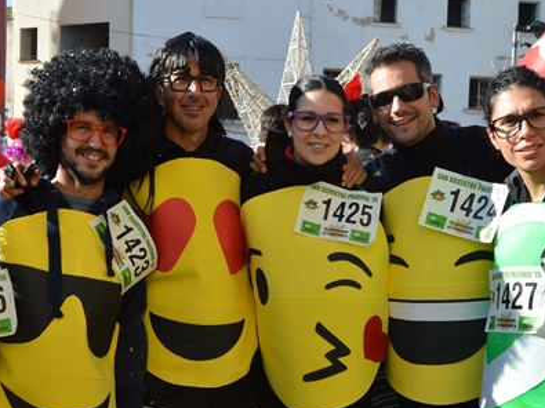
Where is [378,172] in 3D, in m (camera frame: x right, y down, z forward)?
(0.43, -0.13, 3.28)

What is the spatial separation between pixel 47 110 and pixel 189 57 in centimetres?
58

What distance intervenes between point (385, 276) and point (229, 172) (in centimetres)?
73

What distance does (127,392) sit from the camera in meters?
2.82

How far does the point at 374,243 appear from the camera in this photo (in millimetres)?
2949

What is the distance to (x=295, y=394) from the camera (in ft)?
9.44

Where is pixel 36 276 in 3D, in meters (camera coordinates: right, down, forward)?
(-0.77, 0.24, 2.56)

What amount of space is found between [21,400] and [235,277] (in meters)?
0.91

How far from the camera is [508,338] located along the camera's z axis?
268 centimetres

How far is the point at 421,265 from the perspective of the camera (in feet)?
9.63

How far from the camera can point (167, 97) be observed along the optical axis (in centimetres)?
315

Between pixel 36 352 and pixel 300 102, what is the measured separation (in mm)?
1323

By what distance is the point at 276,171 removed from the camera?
10.1ft

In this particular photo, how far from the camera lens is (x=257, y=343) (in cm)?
310

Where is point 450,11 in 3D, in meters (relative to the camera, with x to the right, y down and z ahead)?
(6.51, -7.04, 29.89)

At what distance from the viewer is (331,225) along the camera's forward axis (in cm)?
293

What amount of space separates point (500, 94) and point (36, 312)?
178 cm

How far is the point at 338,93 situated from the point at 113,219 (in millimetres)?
979
